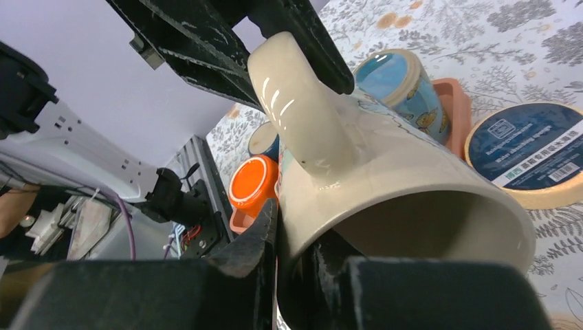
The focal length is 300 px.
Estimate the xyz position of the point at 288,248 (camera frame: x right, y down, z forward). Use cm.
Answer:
(-0.2, 2.3, 8.5)

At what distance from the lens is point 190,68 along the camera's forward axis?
154 mm

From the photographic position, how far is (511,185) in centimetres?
26.9

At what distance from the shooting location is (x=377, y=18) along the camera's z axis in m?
0.583

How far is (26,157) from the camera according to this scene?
71.4 centimetres

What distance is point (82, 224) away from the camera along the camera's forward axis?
3.289 ft

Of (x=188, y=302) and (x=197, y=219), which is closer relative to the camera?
(x=188, y=302)

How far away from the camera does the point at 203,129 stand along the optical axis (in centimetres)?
85.7

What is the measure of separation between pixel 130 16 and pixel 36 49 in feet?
2.302

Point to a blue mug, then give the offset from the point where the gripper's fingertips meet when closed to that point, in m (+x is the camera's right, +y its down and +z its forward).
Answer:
[392,85], offset (0.097, -0.099, 0.140)

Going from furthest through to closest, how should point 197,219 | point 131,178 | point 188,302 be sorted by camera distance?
point 197,219 > point 131,178 > point 188,302

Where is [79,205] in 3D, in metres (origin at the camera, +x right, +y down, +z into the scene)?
(-0.823, 0.144, 1.126)

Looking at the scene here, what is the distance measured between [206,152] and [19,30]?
1.436 feet

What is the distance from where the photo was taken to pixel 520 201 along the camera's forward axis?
274 mm

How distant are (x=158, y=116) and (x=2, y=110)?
0.469 m

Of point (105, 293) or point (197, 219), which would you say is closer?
point (105, 293)

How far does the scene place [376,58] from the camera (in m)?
0.322

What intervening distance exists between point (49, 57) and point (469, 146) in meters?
0.803
